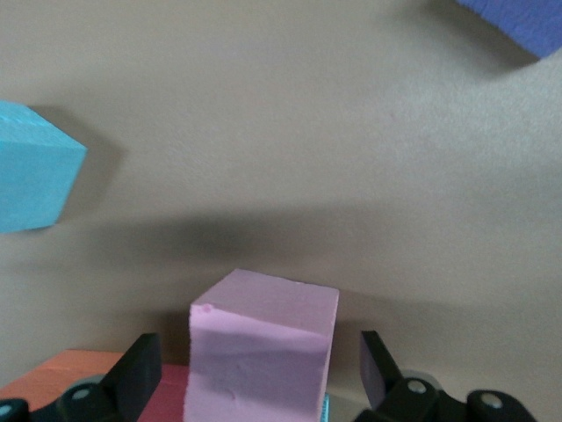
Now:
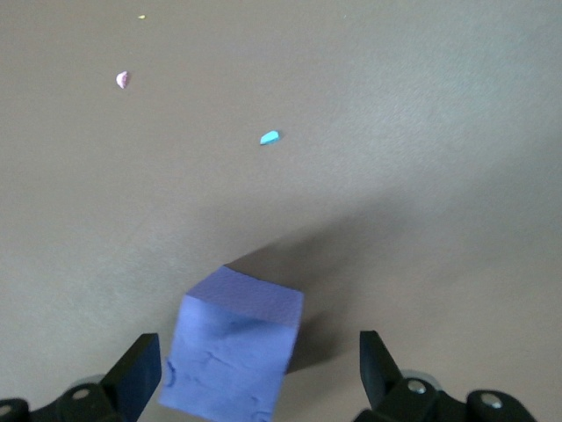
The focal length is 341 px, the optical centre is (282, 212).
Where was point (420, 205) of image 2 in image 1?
out of view
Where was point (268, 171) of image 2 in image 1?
out of view
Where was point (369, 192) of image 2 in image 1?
out of view
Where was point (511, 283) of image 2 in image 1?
out of view
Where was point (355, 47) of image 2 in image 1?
out of view
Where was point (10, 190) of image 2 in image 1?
out of view
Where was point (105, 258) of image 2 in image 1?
out of view
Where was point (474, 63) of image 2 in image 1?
out of view
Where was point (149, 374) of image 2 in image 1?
on the gripper
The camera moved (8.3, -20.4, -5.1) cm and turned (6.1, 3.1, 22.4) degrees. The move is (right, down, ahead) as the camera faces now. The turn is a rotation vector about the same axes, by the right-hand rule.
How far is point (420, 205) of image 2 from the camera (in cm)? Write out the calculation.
Match in image 1: out of view, so can't triangulate
Estimated depth ≈ 20.6 cm
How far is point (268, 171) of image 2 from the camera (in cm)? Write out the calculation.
Match in image 1: out of view, so can't triangulate
Estimated depth ≈ 21.7 cm
